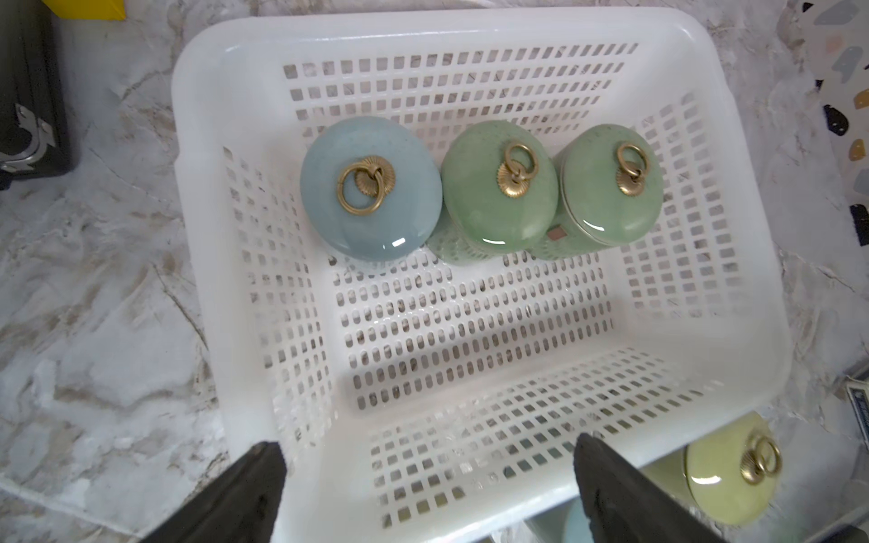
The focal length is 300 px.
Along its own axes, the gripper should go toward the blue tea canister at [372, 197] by 30 millimetres left and 52 millimetres up.
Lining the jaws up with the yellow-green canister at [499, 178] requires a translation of 41 millimetres right and 58 millimetres up.
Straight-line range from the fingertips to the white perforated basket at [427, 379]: 162 millimetres.
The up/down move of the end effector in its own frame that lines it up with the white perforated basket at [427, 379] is 96 millimetres down.
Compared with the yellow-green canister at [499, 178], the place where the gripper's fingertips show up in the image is lower.
